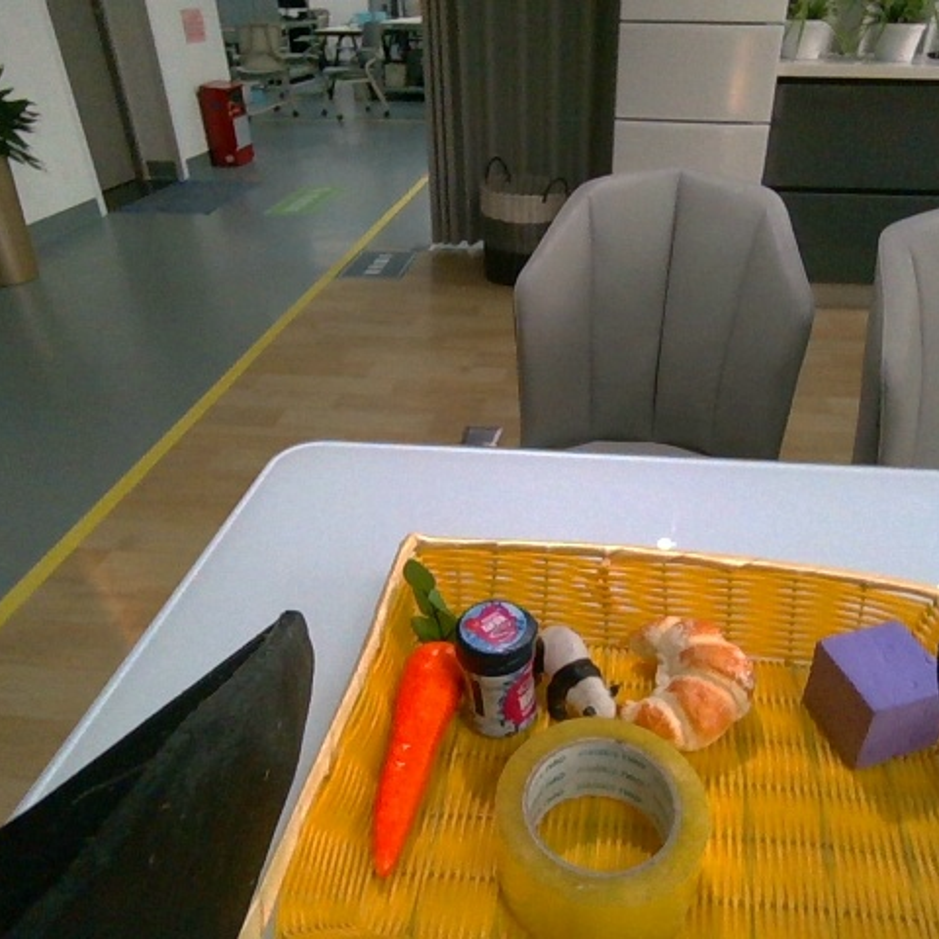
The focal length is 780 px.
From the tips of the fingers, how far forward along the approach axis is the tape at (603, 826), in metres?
0.211 metres.
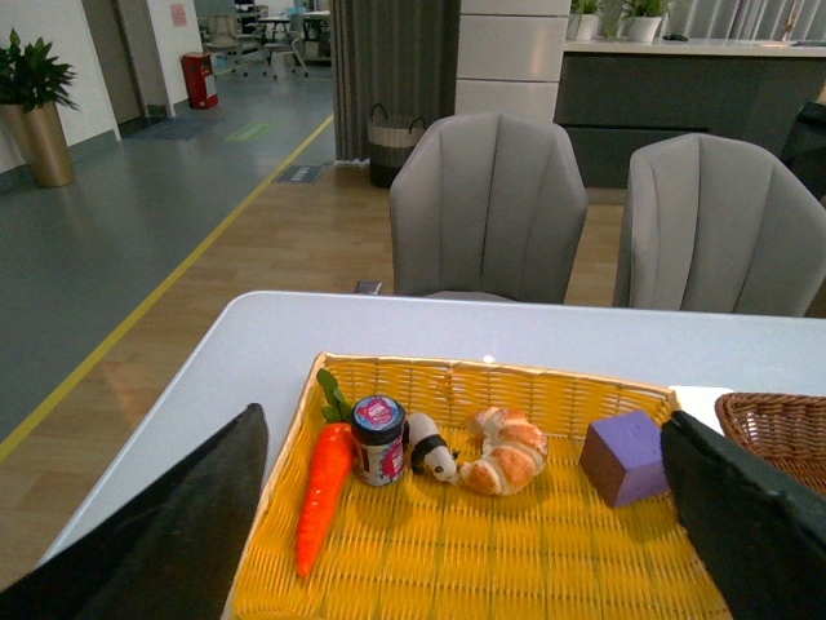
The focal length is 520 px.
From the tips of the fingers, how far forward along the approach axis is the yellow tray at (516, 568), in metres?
0.188 metres.
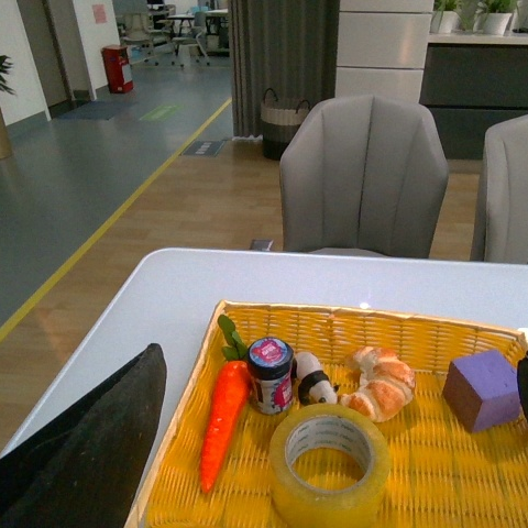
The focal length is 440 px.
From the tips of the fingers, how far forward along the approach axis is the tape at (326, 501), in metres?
0.139 metres.
